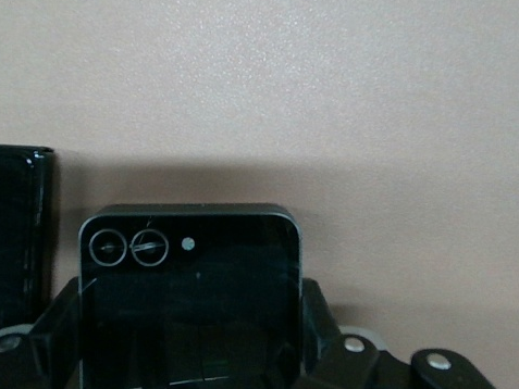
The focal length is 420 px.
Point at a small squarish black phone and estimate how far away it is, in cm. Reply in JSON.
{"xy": [190, 289], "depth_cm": 13.1}
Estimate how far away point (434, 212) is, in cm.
14.7
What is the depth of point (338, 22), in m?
0.146
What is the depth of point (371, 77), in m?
0.146
